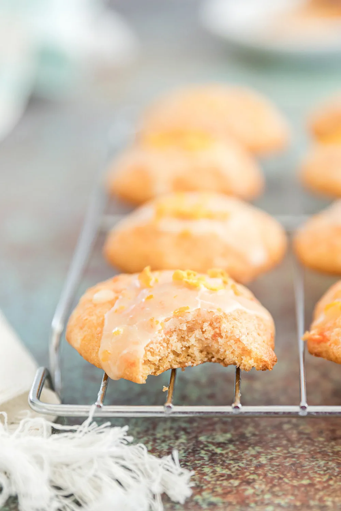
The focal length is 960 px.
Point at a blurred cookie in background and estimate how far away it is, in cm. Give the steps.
Location: (197, 236)
Endpoints: (108, 235), (284, 238)
Size in pixels = sqrt((284 - 108)**2 + (238 - 235)**2) = 176 px
Actual size ~ 6.9 cm
Distance from the camera = focal length * actual size / size in pixels = 960 * 6.9 / 176 = 37.6 cm
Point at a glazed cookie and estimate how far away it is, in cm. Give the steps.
Location: (171, 324)
Endpoints: (68, 324), (273, 326)
Size in pixels = sqrt((273 - 68)**2 + (326 - 324)**2) = 205 px
Actual size ~ 6.7 cm
Distance from the camera = focal length * actual size / size in pixels = 960 * 6.7 / 205 = 31.4 cm
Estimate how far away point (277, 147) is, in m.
0.481
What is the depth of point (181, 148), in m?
0.444
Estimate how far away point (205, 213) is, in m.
0.379
